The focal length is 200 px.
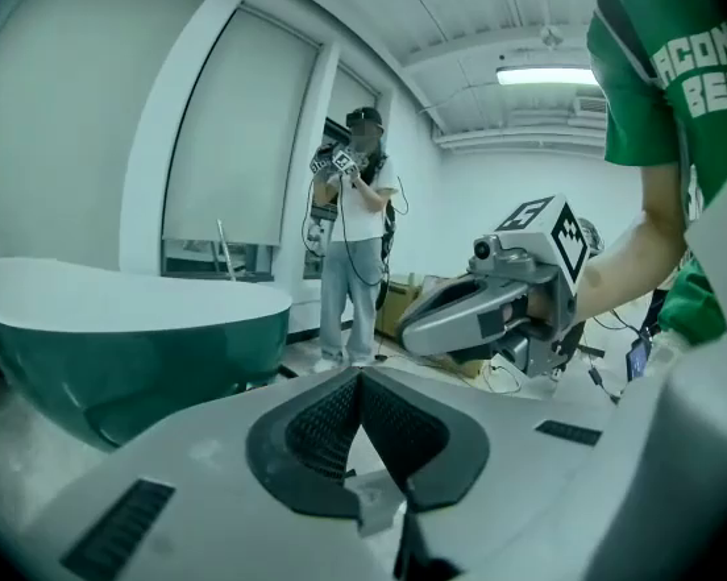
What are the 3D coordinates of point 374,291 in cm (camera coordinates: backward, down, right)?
(-115.1, 0.8, 6.5)

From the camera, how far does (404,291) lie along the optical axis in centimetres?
159.9

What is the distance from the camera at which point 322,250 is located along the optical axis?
1.835 metres

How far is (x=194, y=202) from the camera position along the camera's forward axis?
0.873 metres

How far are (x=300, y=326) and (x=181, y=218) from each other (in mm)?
1092

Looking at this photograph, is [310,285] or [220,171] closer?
[220,171]

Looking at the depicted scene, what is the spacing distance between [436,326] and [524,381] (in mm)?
1667

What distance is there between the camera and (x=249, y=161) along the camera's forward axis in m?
1.029

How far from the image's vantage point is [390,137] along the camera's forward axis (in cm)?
168.5

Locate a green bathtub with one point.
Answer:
(128, 343)

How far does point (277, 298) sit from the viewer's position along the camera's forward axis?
2.876 ft

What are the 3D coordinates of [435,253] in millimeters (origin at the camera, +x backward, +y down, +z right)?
(-2895, -546, 1088)

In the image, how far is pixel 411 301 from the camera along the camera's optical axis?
1.574m

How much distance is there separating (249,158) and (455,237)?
104.84 inches

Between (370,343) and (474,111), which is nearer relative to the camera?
(370,343)

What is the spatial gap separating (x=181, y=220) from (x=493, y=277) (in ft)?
4.589

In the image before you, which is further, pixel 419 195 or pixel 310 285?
pixel 419 195

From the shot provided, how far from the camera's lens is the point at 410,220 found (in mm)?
2300
